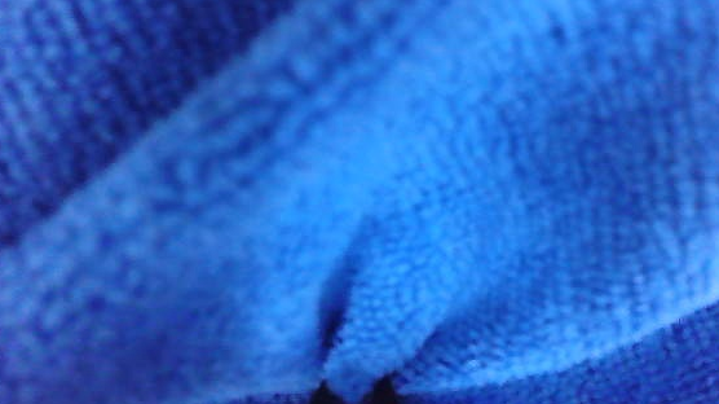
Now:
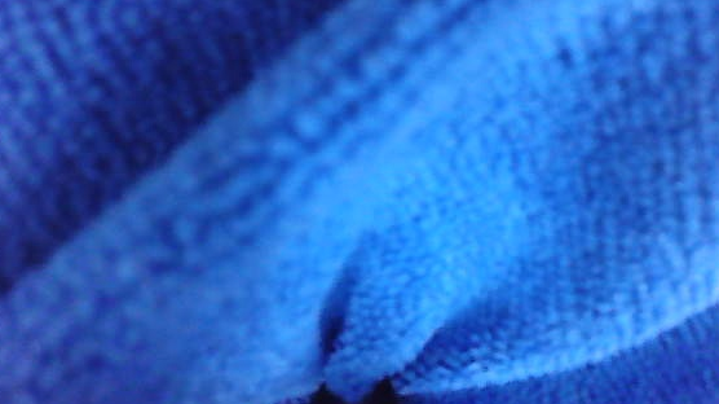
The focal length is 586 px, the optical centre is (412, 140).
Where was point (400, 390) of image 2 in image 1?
moved
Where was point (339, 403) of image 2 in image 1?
on the gripper
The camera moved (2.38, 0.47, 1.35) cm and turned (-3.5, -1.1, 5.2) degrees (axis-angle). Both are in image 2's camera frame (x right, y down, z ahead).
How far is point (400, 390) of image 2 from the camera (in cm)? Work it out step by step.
In image 1: it moved, so can't triangulate
Depth ≈ 8.8 cm
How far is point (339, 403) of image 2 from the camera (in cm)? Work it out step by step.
In image 1: it moves with the camera, so can't triangulate
Depth ≈ 8.6 cm
